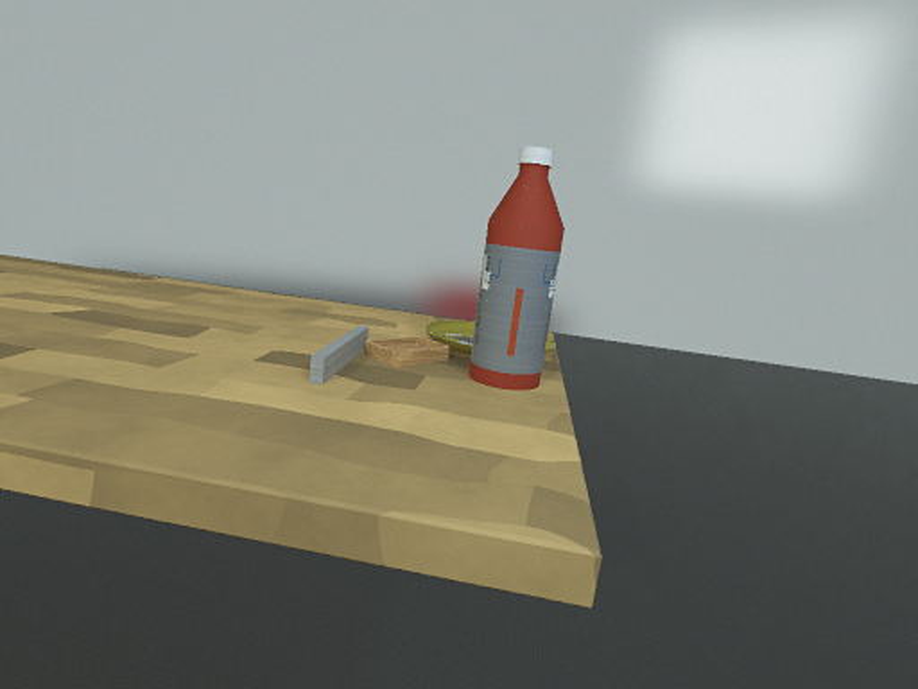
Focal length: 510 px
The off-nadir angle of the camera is 78 degrees.
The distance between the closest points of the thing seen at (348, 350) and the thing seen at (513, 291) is 11.3 cm.
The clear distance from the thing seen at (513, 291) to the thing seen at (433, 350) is 3.9 cm.
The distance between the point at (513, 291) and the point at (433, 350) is 11.8 cm.
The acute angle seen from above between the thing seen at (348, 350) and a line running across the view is 86 degrees.
